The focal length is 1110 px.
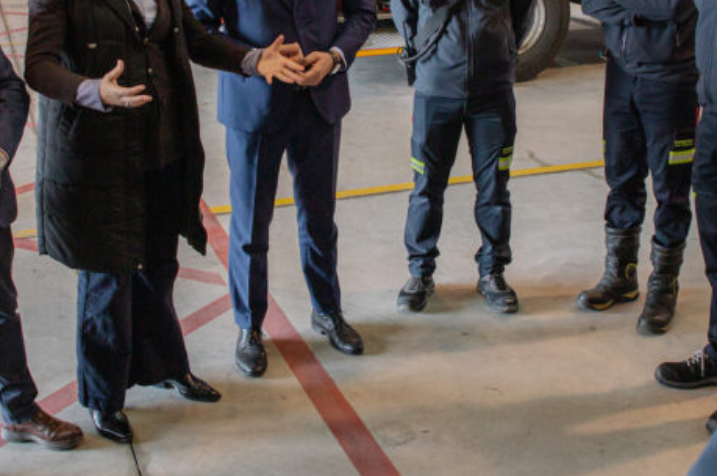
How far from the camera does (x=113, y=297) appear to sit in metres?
3.43

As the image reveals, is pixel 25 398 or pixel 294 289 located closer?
pixel 25 398

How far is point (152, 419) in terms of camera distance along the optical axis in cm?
373

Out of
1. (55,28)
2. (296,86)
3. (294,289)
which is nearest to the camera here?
(55,28)

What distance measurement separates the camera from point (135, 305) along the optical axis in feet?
12.0

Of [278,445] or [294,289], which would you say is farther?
[294,289]

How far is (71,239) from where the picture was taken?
3.32m

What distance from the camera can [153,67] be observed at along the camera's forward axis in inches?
131

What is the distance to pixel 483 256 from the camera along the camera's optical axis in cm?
459

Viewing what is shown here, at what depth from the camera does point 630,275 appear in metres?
4.54

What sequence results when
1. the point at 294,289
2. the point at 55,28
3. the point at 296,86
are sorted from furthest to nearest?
the point at 294,289, the point at 296,86, the point at 55,28

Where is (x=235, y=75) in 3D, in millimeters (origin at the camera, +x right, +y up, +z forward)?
(-427, 564, 3820)

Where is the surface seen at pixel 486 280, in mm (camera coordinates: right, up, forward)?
(525, -169, 4568)

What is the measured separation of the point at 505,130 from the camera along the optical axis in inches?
173

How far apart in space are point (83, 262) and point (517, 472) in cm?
144

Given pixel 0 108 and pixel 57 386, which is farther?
pixel 57 386

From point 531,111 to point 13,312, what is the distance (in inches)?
189

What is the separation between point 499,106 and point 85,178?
1.77m

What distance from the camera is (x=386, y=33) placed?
10.1 metres

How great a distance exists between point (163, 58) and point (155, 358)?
3.34 ft

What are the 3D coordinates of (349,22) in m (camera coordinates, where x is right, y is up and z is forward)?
(-0.03, 0.78, 3.95)

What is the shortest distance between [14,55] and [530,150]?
528cm

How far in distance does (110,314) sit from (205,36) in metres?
0.96
